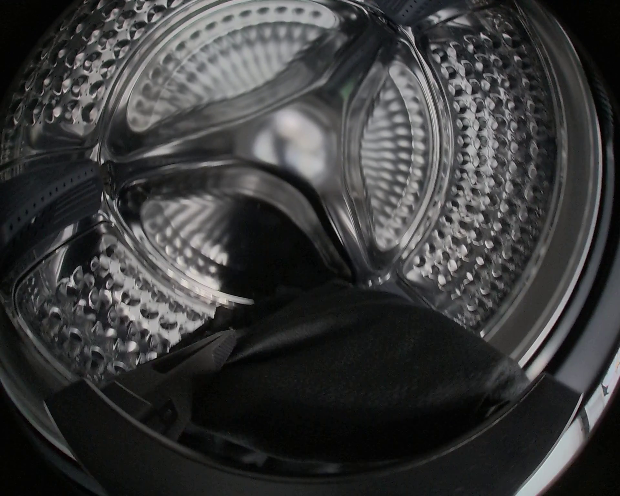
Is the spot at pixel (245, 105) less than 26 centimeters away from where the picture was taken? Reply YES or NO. YES
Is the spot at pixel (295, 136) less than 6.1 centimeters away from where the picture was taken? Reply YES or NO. NO
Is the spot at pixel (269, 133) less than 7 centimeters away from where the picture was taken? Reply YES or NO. NO
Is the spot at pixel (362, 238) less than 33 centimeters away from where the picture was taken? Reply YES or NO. YES
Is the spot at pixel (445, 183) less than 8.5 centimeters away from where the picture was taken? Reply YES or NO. NO
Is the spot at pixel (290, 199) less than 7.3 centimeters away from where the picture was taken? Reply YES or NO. NO
